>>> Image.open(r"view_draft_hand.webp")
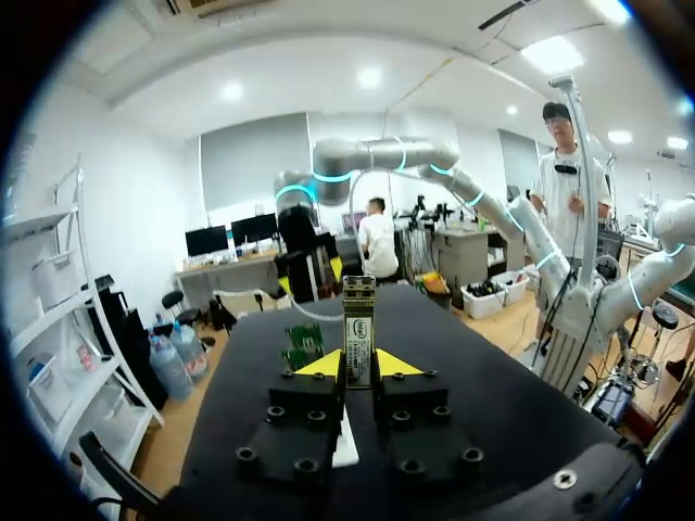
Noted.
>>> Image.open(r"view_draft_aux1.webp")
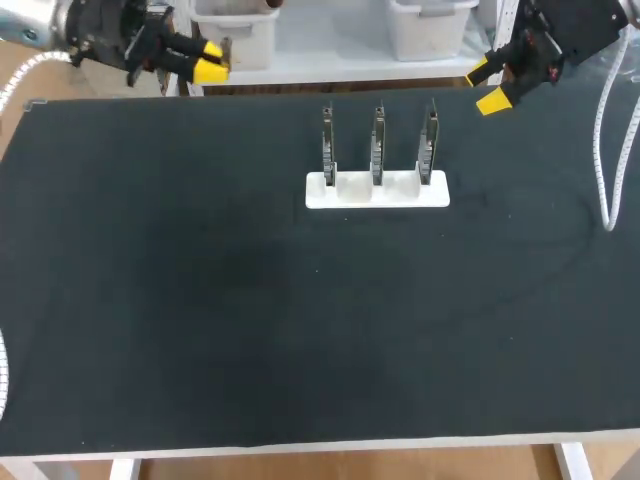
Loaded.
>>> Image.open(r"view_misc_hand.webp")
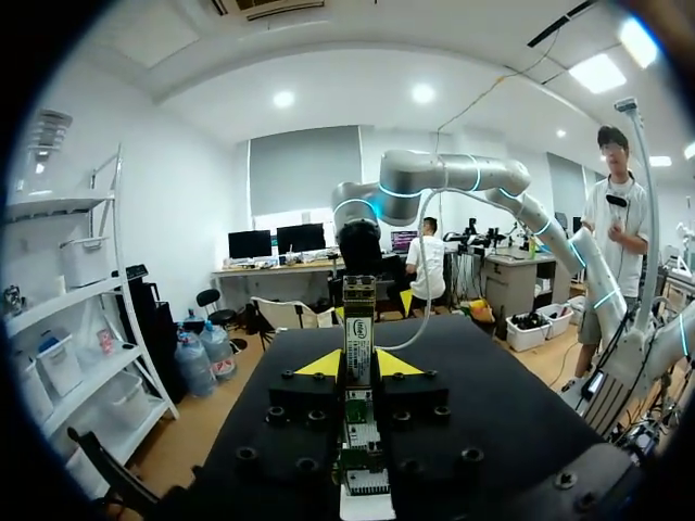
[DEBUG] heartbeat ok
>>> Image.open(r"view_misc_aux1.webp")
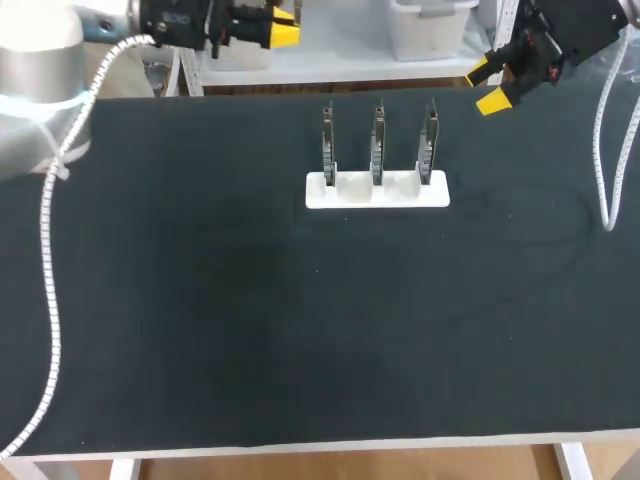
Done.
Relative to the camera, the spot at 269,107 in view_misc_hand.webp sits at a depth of 2.05 m.
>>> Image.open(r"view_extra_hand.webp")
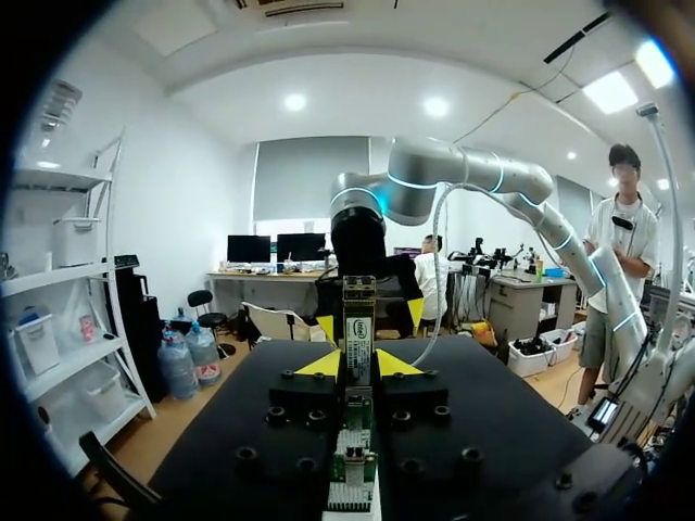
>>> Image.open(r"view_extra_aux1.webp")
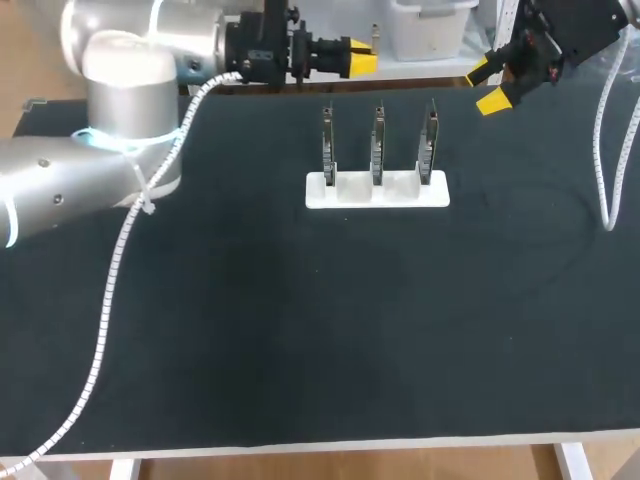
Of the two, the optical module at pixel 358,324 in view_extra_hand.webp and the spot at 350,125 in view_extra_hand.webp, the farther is the spot at 350,125 in view_extra_hand.webp.
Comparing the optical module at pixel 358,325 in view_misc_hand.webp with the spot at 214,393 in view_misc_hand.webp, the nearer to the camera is the optical module at pixel 358,325 in view_misc_hand.webp.
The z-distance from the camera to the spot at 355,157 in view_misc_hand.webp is 2.94 m.
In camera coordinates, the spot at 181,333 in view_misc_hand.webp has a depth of 1.32 m.
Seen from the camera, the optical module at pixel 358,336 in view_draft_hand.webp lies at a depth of 0.11 m.
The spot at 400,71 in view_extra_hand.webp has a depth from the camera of 1.46 m.
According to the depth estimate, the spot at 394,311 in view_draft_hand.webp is 0.71 m from the camera.
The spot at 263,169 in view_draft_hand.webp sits 2.80 m from the camera.
